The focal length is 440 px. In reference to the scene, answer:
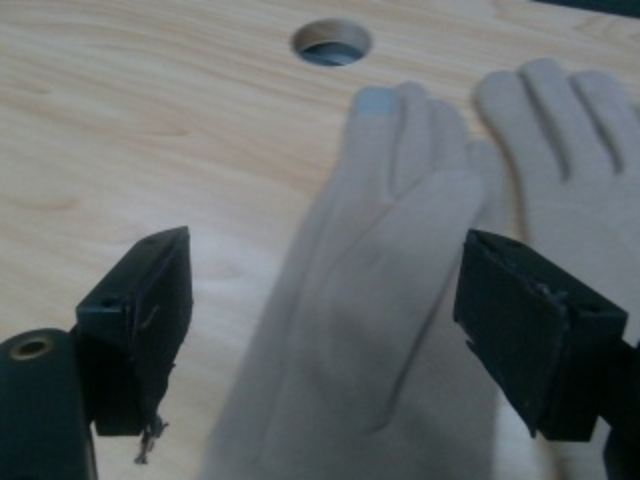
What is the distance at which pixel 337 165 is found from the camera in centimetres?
21.2

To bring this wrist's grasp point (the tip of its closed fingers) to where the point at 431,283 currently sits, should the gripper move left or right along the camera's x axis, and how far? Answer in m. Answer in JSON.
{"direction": "right", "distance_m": 0.042}

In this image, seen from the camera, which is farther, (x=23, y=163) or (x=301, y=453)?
(x=23, y=163)

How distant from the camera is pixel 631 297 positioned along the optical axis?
0.16 metres

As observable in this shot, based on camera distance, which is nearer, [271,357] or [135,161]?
[271,357]

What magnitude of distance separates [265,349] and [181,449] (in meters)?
0.04

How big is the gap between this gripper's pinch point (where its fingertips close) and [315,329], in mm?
58

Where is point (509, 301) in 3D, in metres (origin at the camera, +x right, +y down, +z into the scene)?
(0.035, 0.011, 0.084)

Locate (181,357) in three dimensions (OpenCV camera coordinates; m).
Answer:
(-0.053, 0.045, 0.162)

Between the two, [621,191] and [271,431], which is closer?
[271,431]

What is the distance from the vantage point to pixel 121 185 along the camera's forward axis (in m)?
0.21

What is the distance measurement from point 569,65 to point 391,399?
21.9 cm

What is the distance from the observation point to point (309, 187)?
0.680 ft

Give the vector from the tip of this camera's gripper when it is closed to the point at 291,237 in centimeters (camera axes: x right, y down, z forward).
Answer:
(-1.2, -0.8, 7.9)

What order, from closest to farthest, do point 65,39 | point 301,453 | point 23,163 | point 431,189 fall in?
1. point 301,453
2. point 431,189
3. point 23,163
4. point 65,39

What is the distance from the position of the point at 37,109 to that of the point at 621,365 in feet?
0.94

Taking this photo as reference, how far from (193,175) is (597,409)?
0.18 meters

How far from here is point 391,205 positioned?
0.18m

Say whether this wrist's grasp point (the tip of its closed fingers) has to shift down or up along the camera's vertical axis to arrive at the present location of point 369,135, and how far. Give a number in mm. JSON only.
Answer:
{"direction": "up", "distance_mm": 57}

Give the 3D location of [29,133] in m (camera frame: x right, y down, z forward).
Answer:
(-0.162, -0.060, 0.227)

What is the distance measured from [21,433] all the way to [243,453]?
111 mm

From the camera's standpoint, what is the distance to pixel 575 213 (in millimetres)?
180

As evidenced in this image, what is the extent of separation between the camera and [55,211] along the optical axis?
0.20m

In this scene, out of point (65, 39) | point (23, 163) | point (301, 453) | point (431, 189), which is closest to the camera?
point (301, 453)

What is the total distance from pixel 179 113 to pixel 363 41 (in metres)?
0.12

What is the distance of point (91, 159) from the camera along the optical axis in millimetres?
217

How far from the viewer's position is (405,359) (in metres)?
0.15
